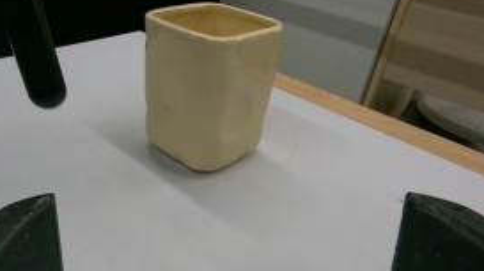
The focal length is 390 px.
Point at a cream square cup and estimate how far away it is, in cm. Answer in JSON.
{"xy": [211, 41], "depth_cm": 24.4}
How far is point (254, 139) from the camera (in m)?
0.326
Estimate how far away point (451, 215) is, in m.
0.082
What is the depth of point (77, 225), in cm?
25.8
